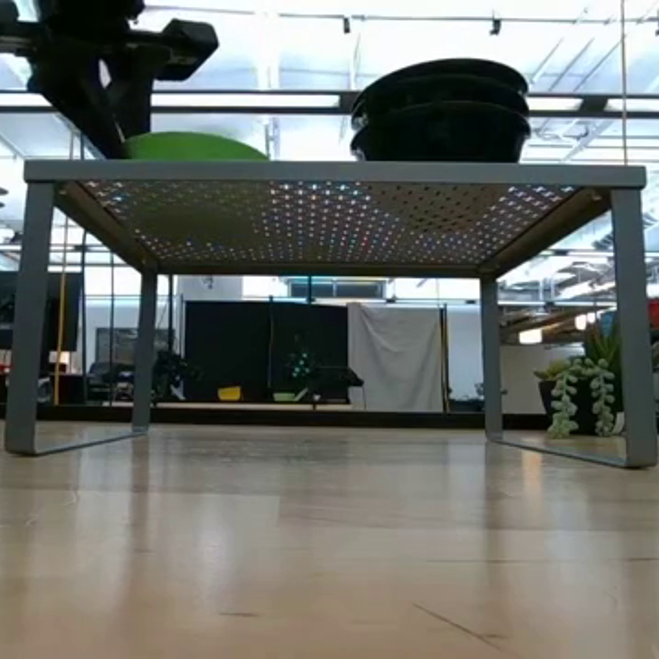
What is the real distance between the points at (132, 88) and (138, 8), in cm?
5.1
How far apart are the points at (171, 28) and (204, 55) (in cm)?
3.3
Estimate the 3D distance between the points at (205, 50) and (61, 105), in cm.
12.1
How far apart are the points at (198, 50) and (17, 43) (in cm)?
13.8
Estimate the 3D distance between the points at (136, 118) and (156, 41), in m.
0.07
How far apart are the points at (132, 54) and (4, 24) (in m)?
0.09
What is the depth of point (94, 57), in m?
0.37
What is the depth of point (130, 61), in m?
0.40
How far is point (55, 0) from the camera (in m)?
0.37
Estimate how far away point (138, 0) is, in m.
0.39
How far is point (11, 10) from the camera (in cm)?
33.8
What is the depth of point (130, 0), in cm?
39.2
